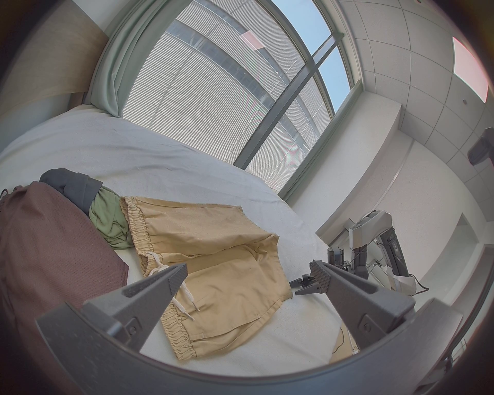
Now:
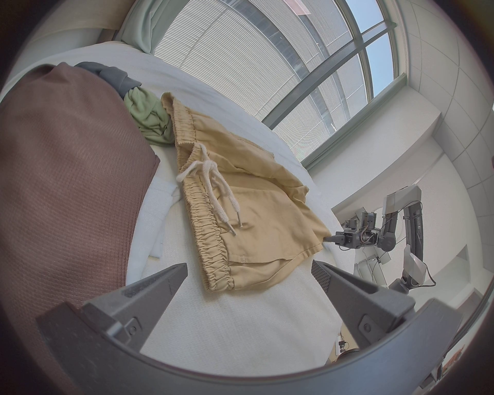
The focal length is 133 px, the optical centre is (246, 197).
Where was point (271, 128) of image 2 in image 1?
[246, 164]
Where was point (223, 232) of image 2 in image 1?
[183, 319]
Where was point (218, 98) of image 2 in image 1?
[185, 156]
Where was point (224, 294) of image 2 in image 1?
[191, 360]
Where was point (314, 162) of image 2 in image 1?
[294, 185]
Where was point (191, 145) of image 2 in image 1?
[146, 257]
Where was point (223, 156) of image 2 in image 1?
[176, 252]
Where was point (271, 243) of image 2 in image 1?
[231, 314]
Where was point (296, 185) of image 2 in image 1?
[261, 239]
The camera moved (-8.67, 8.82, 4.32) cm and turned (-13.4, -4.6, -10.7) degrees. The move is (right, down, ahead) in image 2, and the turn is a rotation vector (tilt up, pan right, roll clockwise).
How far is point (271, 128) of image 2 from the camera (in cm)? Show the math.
Same point in image 1: (246, 164)
Lens distortion: too large to triangulate
Estimated depth ≈ 138.8 cm
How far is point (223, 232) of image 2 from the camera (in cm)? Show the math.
Same point in image 1: (183, 319)
Lens distortion: too large to triangulate
Estimated depth ≈ 15.2 cm
